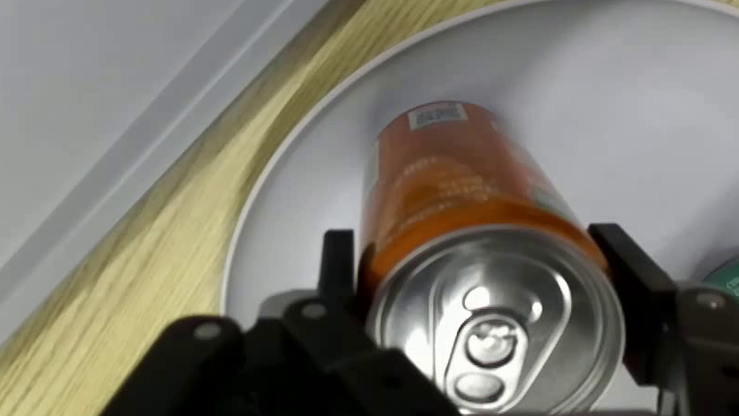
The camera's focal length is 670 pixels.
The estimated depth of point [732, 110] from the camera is 24.1 cm.
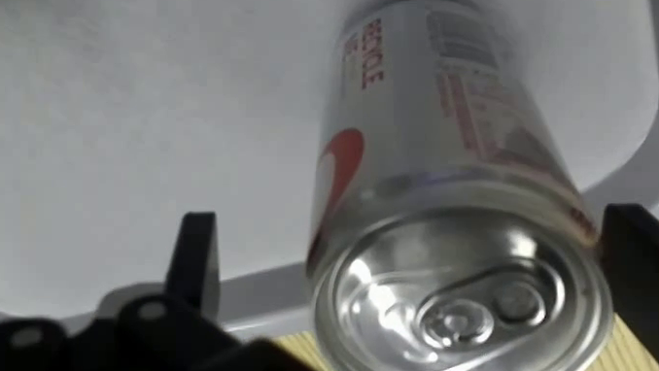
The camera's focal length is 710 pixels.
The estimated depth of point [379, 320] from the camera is 14.0 cm.
